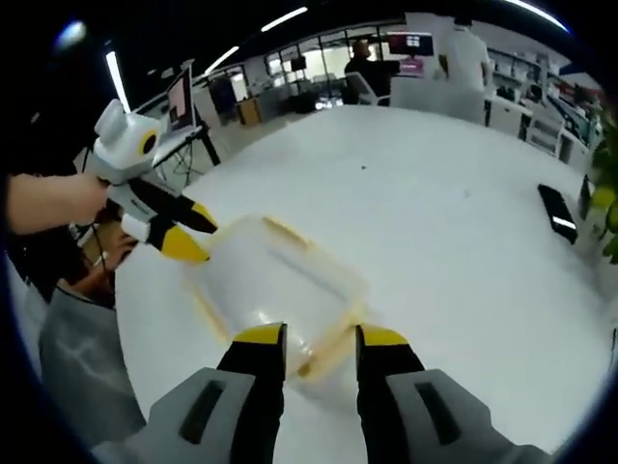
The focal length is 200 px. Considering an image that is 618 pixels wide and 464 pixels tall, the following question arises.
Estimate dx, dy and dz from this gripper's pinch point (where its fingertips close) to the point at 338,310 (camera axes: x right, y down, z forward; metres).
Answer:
(0.010, 0.024, 0.076)

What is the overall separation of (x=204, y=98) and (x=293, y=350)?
5.860 metres

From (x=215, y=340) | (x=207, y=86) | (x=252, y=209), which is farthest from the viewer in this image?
(x=207, y=86)

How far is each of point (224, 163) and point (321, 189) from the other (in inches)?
17.12

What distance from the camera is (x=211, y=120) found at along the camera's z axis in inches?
164.00

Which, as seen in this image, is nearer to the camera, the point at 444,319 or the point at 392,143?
the point at 444,319

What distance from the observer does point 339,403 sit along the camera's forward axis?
136 millimetres

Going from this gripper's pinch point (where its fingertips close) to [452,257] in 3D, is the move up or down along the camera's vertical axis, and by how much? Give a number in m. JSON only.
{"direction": "up", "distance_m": 0.028}

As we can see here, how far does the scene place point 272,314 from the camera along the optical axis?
0.214m

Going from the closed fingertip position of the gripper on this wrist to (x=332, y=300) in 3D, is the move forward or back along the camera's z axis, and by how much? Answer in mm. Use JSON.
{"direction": "forward", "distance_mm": 86}

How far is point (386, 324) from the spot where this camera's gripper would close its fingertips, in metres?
0.085

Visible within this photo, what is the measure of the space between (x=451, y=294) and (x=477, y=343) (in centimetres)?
6.6

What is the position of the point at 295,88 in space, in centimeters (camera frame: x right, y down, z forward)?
(-53.6, -356.0, 403.1)

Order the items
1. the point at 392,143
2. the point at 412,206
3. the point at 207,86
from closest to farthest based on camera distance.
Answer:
the point at 412,206 → the point at 392,143 → the point at 207,86

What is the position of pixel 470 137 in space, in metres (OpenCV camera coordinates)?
(0.471, -0.301, 0.448)

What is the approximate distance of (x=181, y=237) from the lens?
0.520 ft

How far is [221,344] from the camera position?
0.195 m

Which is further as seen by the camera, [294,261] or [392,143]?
[392,143]

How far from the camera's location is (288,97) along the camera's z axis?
4.112 metres

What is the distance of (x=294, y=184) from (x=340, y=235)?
0.577ft

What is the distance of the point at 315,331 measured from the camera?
0.193 metres

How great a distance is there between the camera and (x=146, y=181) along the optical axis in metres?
0.169

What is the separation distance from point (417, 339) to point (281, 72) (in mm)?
5784

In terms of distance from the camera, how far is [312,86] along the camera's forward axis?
3981 mm

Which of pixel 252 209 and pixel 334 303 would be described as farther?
pixel 252 209

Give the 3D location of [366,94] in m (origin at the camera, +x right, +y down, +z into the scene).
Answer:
(0.542, -1.580, 1.859)

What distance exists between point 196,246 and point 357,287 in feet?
0.563
